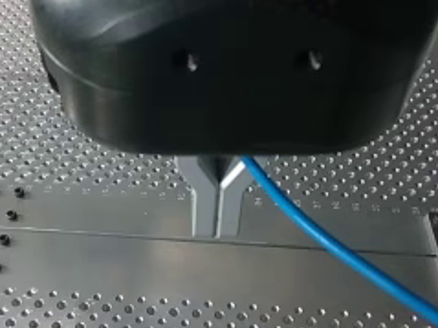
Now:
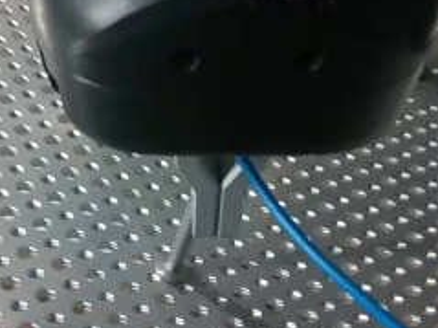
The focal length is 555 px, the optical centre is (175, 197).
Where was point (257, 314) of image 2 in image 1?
out of view
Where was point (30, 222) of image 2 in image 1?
out of view
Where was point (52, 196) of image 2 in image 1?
out of view
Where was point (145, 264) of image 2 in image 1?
out of view
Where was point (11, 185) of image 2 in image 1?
out of view
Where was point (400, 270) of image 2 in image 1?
out of view
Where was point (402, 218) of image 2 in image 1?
out of view
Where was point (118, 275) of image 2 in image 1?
out of view
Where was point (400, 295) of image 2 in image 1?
out of view
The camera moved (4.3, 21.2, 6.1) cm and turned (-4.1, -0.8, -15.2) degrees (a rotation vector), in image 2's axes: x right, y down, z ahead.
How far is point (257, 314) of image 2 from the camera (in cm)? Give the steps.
In image 1: out of view, so can't triangulate
Depth ≈ 31.2 cm
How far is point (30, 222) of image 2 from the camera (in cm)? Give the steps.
In image 1: out of view, so can't triangulate
Depth ≈ 31.6 cm
